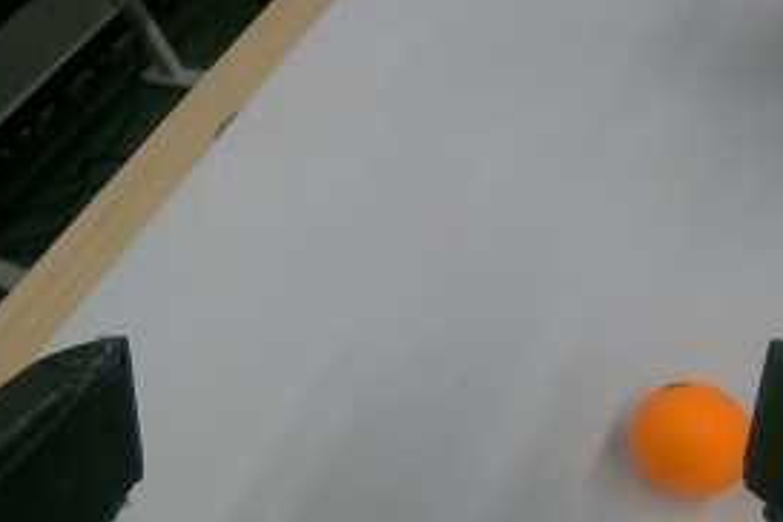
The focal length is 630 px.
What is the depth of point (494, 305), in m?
0.302
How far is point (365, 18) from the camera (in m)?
0.470
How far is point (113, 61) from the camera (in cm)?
202.9
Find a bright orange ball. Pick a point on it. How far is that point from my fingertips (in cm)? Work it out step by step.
Where the fingertips would meet: at (440, 359), depth ~ 11.4 cm
Bright orange ball: at (689, 423), depth ~ 21.0 cm
Ahead = object depth - fingertip depth = 21.0 - 11.4 = 9.6 cm
Right of the fingertips ~ 9.3 cm
Down from the fingertips ~ 2.8 cm
Total distance = sqrt(ahead**2 + right**2 + down**2) = sqrt(9.6**2 + 9.3**2 + 2.8**2) = 13.7 cm
